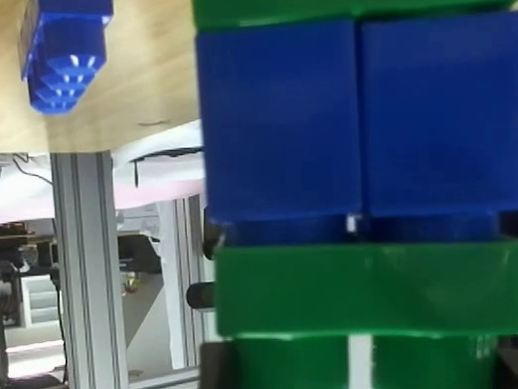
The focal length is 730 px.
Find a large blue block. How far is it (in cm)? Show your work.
Position in the image: (442, 64)
Edges: (442, 17), (448, 213)
Size in pixels = √((448 − 442)² + (213 − 17)²) = 196 px
Real size ≈ 3.7 cm
Depth = focal length × real size ÷ size in pixels = 730 × 3.7 ÷ 196 = 13.8 cm
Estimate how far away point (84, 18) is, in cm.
30.6
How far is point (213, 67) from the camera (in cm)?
14.3
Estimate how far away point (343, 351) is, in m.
0.16
